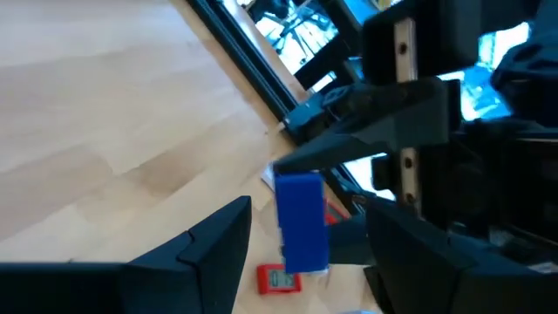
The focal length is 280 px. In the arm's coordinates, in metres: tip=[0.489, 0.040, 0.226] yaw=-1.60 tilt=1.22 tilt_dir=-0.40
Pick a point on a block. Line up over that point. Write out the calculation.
Block: pixel (301, 221)
Going straight down, the gripper lands at: (307, 209)
Offset right in the picture ≈ 0.000 m
Offset up in the picture ≈ -0.004 m
Picture right, in the arm's axes = (cos(yaw), sin(yaw)) = (cos(-1.60), sin(-1.60)) = (-0.029, -1.000)
Picture up, in the arm's axes = (-sin(yaw), cos(yaw)) = (1.000, -0.029)
Move = offset right * picture right + offset up * picture up = 0.000 * (-0.029, -1.000) + (-0.004) * (1.000, -0.029) = (-0.004, 0.000) m
Target = tip + move = (0.489, 0.040) + (-0.004, 0.000) = (0.485, 0.040) m
Length of the move = sqrt((-0.004)^2 + 0.000^2) = 0.004 m
Lined up already (within 0.02 m)? 0.004 < 0.02, so yes
